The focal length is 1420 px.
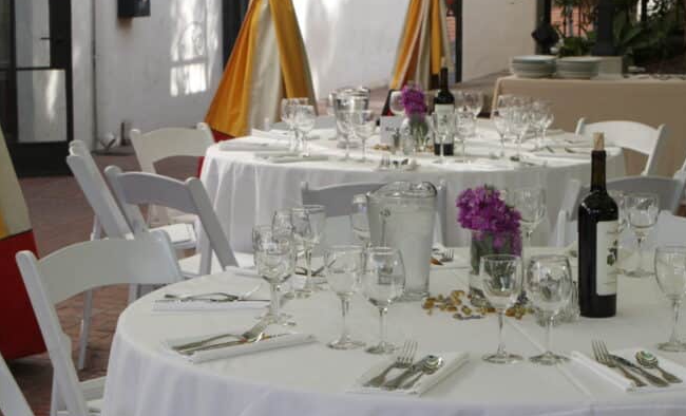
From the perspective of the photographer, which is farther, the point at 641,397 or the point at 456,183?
the point at 456,183

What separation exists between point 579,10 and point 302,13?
297cm

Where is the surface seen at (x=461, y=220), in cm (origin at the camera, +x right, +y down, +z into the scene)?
(24, 2, 287)

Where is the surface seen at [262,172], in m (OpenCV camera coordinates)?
(-0.29, -0.13, 5.15)

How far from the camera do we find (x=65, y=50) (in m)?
10.2

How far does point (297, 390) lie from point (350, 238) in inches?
68.2

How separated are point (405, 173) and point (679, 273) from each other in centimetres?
238

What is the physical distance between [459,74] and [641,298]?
12185 millimetres

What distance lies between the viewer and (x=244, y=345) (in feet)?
8.50

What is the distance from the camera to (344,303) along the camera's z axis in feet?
8.68

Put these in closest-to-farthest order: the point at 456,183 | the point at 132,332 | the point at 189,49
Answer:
the point at 132,332
the point at 456,183
the point at 189,49

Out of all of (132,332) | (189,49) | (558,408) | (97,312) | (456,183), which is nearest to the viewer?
(558,408)

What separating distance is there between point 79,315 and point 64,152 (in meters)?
4.49

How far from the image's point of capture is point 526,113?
17.5 feet

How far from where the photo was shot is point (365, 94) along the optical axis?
5837 mm

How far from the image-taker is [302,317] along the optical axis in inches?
112

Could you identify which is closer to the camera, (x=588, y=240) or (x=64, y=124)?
(x=588, y=240)

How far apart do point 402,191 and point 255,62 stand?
15.1ft

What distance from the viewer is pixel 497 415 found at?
2270mm

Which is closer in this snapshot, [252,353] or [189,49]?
[252,353]

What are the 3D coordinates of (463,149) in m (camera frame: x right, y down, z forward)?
(0.46, -0.22, 5.37)

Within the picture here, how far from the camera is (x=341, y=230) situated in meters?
4.17

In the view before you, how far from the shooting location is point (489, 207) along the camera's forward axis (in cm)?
284
